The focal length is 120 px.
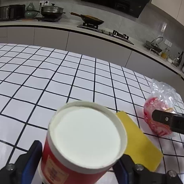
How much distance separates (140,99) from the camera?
0.282 metres

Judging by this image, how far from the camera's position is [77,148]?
6.3 centimetres

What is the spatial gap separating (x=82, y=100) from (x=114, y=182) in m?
0.142

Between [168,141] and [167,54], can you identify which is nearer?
[168,141]

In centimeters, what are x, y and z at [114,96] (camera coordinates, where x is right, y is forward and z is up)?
(4.7, 25.4, -0.9)

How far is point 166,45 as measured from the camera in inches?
69.77

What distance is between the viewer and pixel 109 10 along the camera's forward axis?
155.1 cm

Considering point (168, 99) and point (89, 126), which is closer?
point (89, 126)

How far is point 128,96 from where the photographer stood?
0.273 metres

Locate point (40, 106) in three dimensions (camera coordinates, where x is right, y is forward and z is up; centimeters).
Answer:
(-7.8, 17.4, -2.0)

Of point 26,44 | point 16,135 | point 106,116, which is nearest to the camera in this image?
point 106,116

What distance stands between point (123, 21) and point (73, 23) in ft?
2.486

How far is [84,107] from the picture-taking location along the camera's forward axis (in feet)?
0.286

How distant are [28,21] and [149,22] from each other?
5.708 feet

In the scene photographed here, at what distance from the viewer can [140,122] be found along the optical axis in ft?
0.707

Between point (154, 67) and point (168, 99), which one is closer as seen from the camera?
point (168, 99)

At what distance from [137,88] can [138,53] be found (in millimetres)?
1263

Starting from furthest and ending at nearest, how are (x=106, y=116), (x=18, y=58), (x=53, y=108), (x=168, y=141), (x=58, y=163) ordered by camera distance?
(x=18, y=58)
(x=168, y=141)
(x=53, y=108)
(x=106, y=116)
(x=58, y=163)

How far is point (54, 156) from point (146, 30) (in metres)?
2.143

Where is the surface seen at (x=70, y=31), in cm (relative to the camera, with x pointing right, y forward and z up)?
(-21.9, 129.1, 70.7)

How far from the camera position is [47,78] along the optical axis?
0.778 feet

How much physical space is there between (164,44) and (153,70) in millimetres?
747

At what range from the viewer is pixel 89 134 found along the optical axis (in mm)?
71
